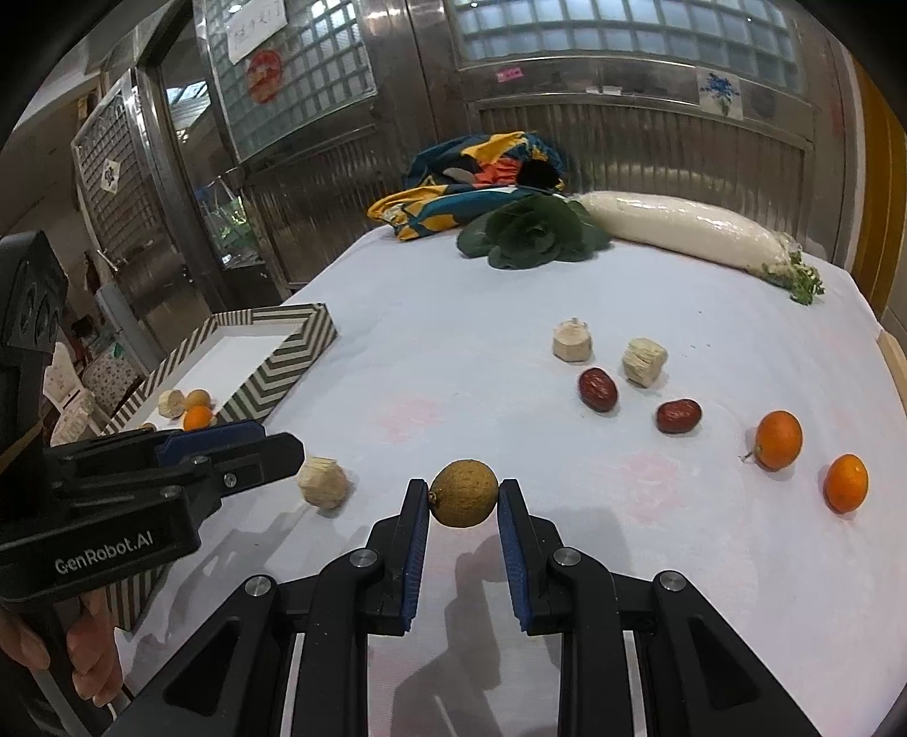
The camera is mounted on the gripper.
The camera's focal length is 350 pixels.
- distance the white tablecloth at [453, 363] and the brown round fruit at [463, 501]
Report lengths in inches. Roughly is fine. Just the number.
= 6
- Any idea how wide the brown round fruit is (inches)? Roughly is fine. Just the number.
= 1
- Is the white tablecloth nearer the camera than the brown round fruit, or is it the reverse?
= brown round fruit
